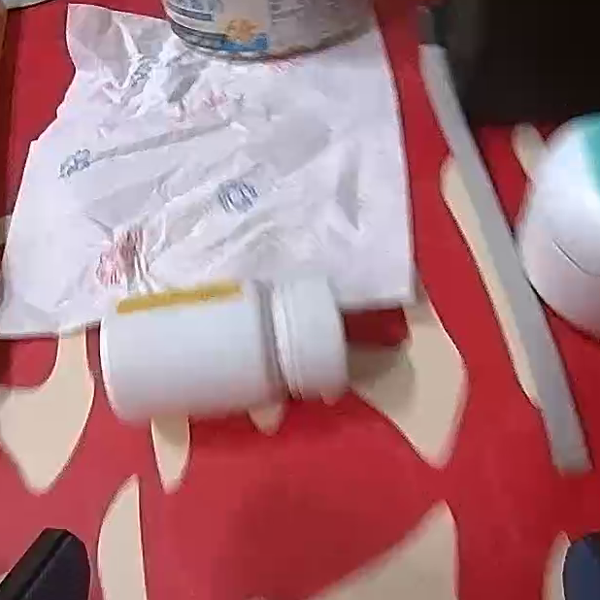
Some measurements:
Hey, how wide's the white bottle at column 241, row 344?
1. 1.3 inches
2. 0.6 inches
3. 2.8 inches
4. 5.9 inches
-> 1
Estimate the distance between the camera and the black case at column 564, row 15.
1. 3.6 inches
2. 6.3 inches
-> 2
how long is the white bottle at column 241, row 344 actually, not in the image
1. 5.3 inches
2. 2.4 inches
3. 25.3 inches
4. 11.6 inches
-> 2
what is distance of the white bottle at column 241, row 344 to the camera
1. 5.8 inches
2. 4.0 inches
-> 1
